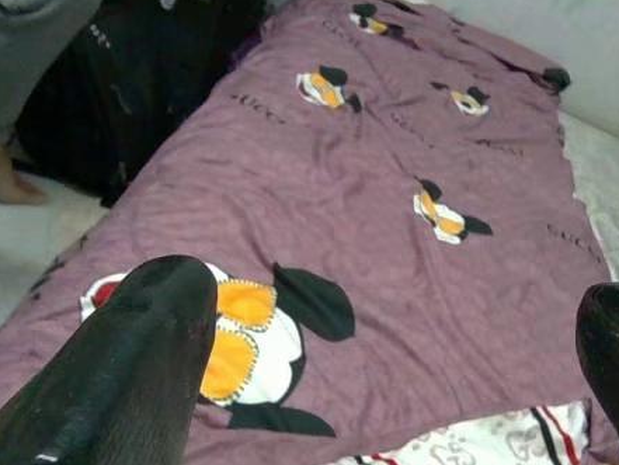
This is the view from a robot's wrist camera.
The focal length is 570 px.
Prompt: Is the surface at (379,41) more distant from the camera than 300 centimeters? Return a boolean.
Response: false

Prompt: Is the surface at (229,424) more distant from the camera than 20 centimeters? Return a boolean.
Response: true

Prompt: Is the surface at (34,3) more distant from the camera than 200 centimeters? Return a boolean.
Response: false

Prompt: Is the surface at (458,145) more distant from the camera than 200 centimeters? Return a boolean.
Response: false

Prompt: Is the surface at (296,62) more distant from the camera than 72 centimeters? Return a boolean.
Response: true

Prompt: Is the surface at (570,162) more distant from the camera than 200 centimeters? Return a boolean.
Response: false

